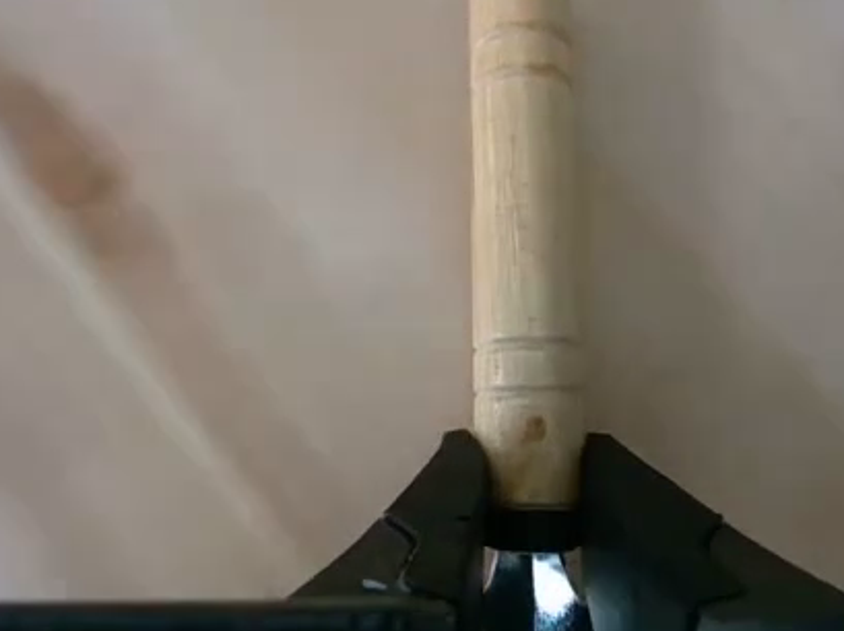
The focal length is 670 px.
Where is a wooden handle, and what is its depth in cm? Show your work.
Location: (525, 215)
Edge pixels: (470, 248), (575, 246)
Span in pixels = sqrt((575 - 470)^2 + (248 - 246)^2) = 105 px
Real span ≈ 1.6 cm
Distance from the camera = focal length * real span / span in pixels = 670 * 1.6 / 105 = 10.2 cm
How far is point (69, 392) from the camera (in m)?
0.130
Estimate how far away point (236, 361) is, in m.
0.128
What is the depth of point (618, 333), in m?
0.122
